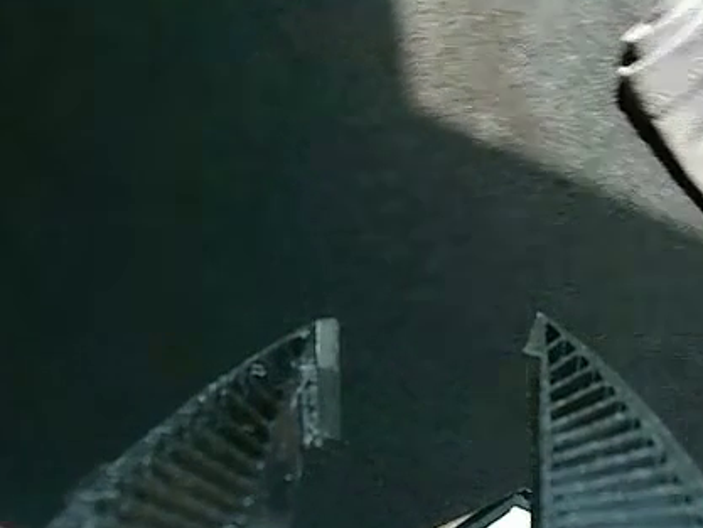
Q: Give the 3D distance separating pixel <400, 390> and pixel <66, 479>. Reply in plain English.
A: Pixel <400, 390> and pixel <66, 479> sit about 0.129 m from each other.
Q: Along the viewing direction, how far away is pixel <54, 341>? Reply in plain English.
A: The image puts pixel <54, 341> at a depth of 0.287 m.
Q: What distance is pixel <66, 479> from the camera at? Reply in plain English.
A: From where the picture was taken, pixel <66, 479> is about 0.295 m away.
